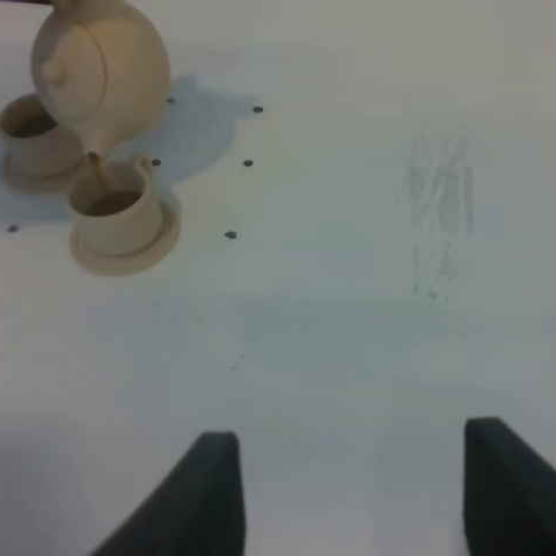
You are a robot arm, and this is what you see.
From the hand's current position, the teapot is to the left.
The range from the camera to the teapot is 41 centimetres.
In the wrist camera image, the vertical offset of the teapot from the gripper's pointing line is 3 centimetres up.
